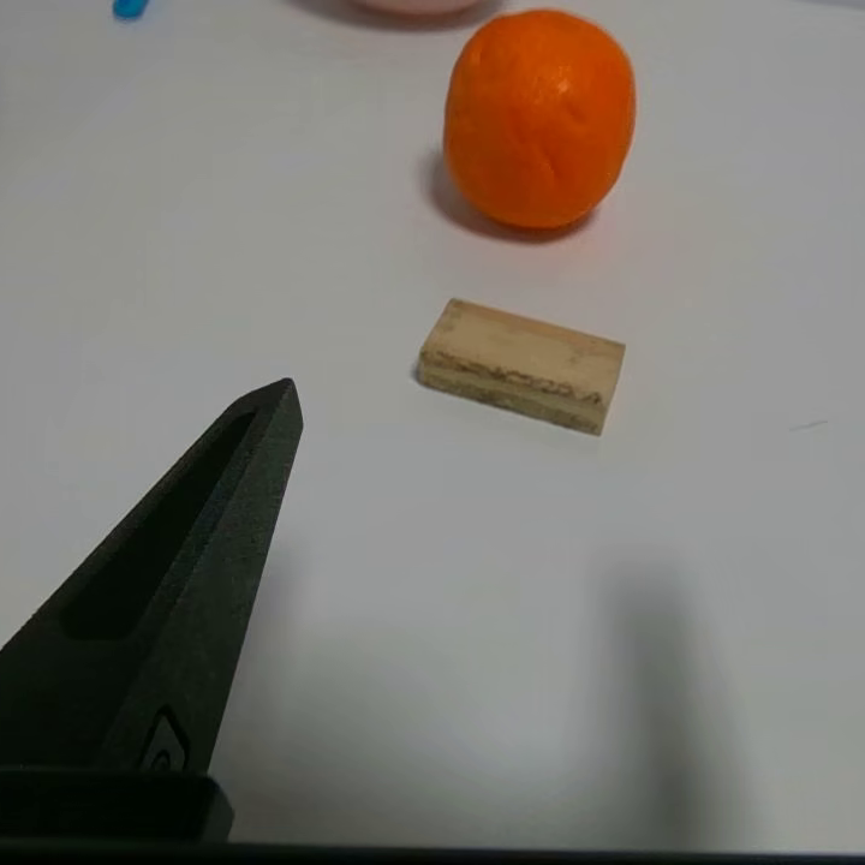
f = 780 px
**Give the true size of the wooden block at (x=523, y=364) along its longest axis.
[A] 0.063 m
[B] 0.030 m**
[A] 0.063 m

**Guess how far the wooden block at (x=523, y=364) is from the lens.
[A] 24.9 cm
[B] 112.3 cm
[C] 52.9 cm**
[A] 24.9 cm

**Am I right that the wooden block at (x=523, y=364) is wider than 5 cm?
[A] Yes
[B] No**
[B] No

